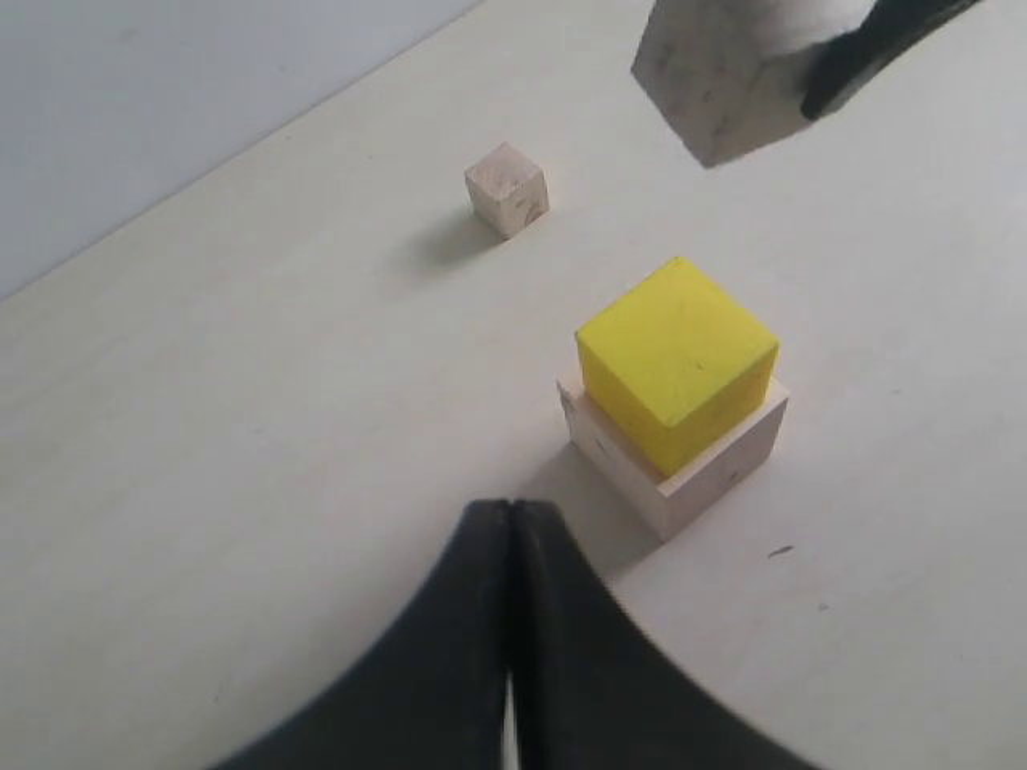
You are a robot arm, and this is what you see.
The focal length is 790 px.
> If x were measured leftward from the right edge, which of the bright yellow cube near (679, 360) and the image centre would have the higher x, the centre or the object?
the centre
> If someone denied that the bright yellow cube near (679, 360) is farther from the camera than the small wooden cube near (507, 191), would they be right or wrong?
right
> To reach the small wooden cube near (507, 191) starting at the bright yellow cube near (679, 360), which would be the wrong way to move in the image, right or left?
right
